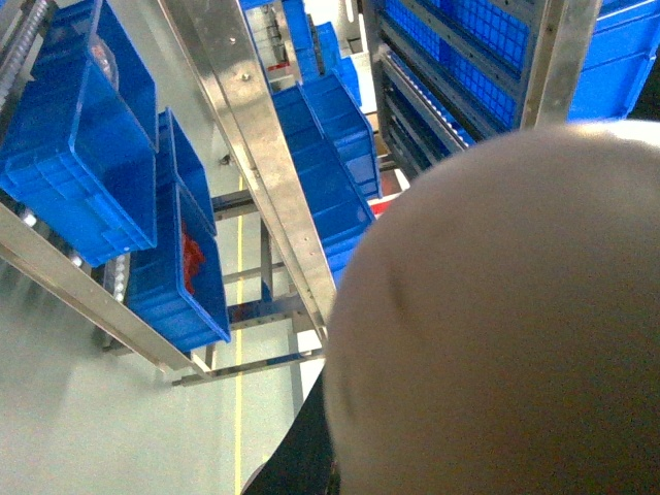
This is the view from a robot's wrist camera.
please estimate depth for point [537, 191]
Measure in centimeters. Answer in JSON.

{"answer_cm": 6.1}

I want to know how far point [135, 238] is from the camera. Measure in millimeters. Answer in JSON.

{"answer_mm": 991}

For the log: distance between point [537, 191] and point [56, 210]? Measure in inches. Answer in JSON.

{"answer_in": 40.8}

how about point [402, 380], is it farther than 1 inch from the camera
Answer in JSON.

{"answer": true}

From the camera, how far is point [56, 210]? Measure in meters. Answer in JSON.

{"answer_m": 0.877}

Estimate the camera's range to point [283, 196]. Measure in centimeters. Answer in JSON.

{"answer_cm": 83.6}

